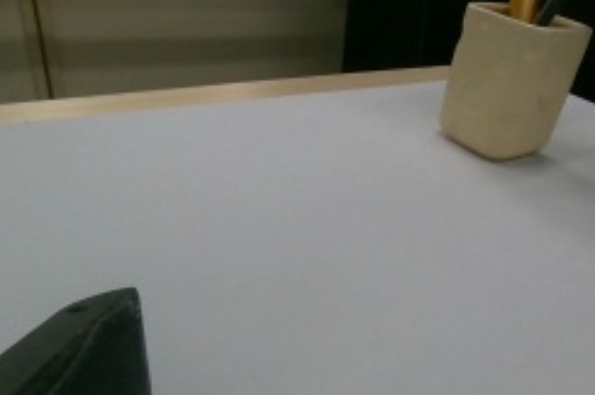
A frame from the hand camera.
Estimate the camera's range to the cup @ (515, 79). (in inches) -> 15.9 in.
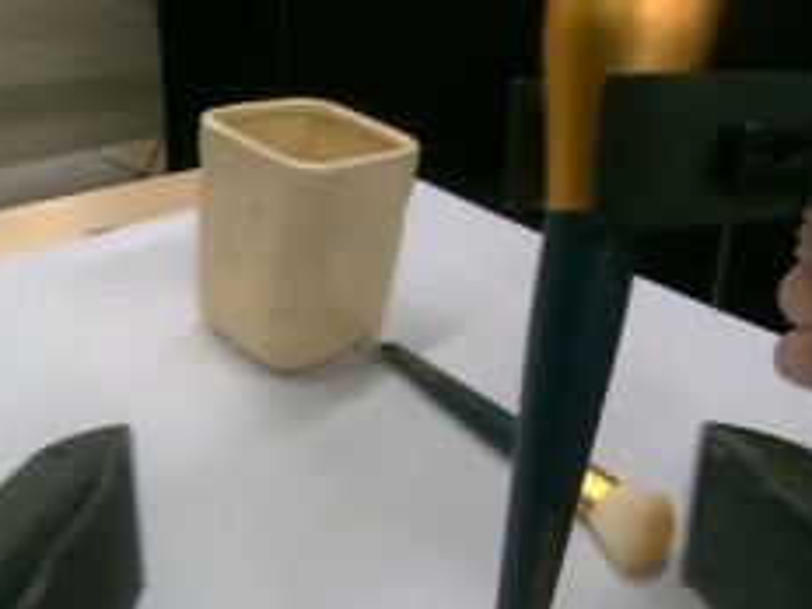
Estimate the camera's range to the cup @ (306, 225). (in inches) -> 12.9 in.
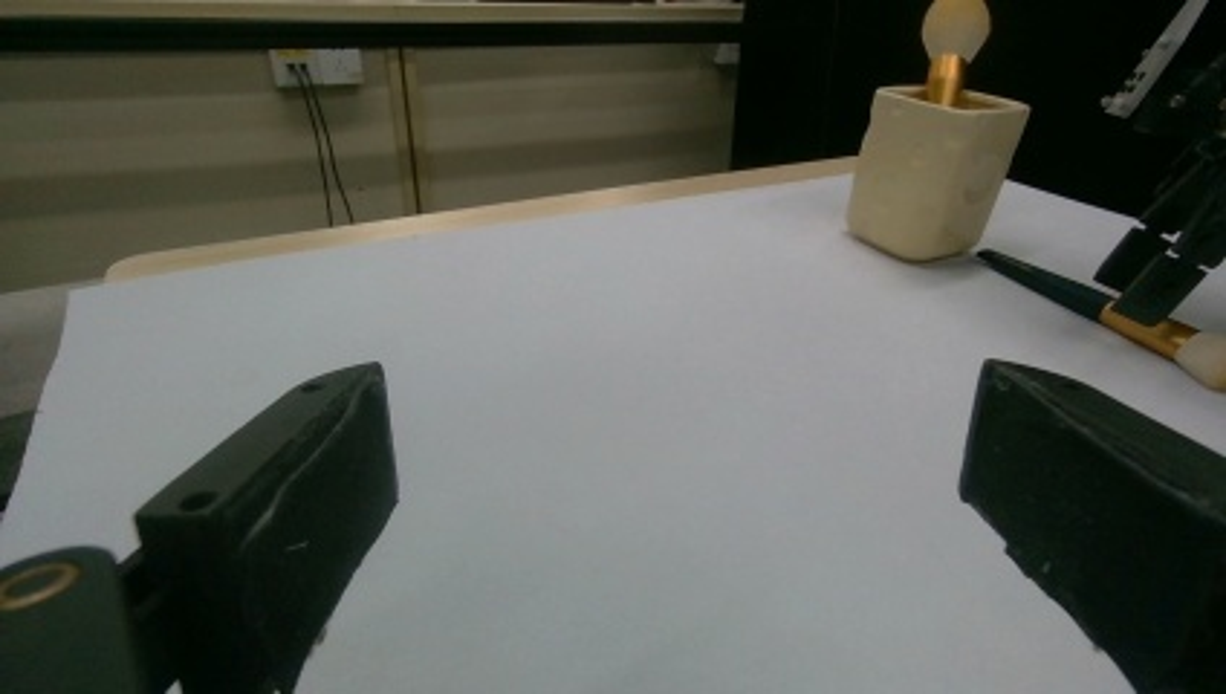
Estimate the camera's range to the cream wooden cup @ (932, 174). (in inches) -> 16.6 in.
